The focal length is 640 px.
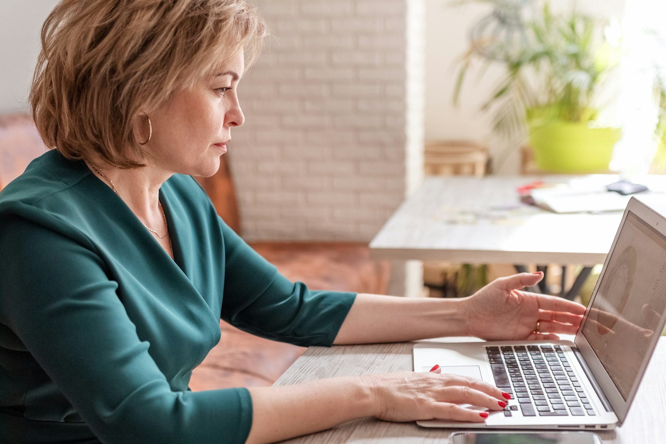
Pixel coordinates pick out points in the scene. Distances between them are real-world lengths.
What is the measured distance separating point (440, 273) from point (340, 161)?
1.27 m

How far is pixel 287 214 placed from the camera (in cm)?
318

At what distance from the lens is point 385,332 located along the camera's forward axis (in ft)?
3.71

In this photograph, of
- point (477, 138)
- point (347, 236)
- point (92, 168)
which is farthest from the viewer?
point (477, 138)

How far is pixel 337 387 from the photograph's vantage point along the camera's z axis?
2.78 feet

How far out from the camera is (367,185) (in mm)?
3068

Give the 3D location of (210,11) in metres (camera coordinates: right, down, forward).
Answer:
(-0.18, -0.31, 0.95)

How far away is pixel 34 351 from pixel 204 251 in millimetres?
413

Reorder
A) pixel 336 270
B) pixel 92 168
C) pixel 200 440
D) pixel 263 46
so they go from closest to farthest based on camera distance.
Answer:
pixel 200 440 < pixel 92 168 < pixel 263 46 < pixel 336 270

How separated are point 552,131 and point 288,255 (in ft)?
4.61

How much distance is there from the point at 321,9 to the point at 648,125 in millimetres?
1632

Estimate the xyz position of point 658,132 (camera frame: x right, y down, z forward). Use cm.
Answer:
(152, -42, 297)

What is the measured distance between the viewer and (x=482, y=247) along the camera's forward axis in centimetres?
166

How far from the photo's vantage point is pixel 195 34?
3.09 feet

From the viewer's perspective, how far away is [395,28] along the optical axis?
288 centimetres

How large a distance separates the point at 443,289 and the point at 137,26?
10.8 ft

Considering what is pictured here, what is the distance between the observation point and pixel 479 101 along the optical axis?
15.3 ft

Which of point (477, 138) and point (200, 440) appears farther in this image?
point (477, 138)

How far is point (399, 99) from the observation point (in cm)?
296

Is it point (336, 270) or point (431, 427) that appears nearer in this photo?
point (431, 427)

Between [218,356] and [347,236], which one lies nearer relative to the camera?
[218,356]

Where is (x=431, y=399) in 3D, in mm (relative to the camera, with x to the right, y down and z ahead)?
(128, 232, 833)

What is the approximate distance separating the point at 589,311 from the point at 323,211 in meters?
2.18
